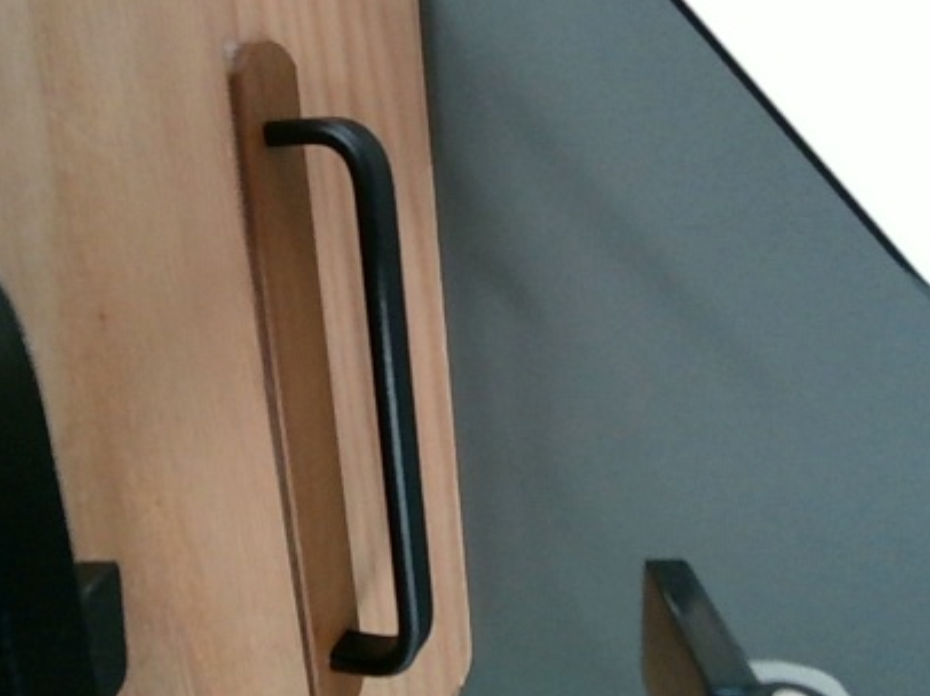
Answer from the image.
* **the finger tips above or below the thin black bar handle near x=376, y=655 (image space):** above
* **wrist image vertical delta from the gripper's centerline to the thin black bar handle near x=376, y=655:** 78 millimetres down
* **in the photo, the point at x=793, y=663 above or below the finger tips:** below
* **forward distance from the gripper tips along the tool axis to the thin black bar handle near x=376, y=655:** 106 millimetres
